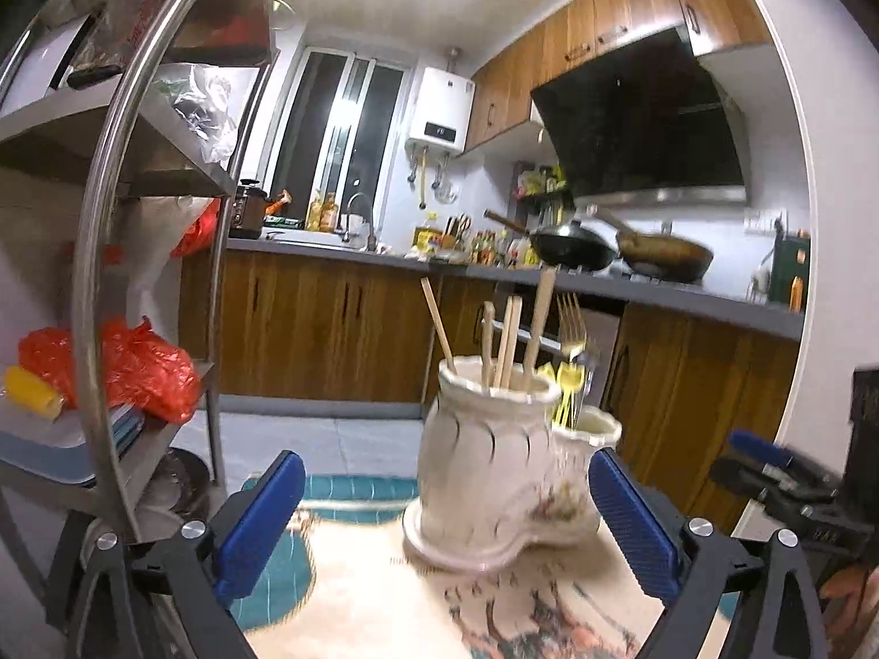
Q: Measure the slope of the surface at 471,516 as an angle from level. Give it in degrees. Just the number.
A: 80
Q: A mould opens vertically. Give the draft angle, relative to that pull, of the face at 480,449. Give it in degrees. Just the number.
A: 15
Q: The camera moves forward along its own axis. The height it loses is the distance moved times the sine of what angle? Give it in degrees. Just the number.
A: 9
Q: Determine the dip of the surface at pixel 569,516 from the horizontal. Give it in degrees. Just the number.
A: 78
